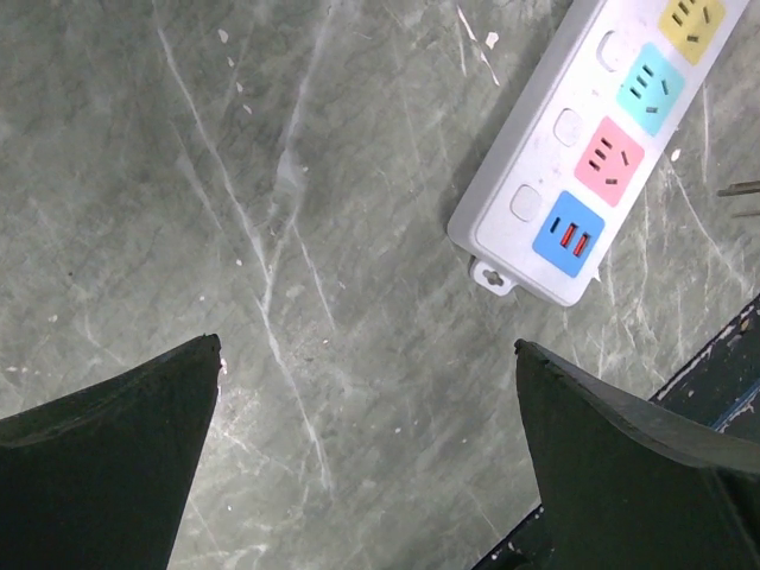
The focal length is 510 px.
Operator: Which side should I shove the power strip from, right or left, so it slides out of the frame across the more distant side edge? Answer in JSON.
Robot: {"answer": "right"}
Operator: Is more or less of the power strip found on the photo's right half than on its left half? Answer in JSON.
Robot: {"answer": "more"}
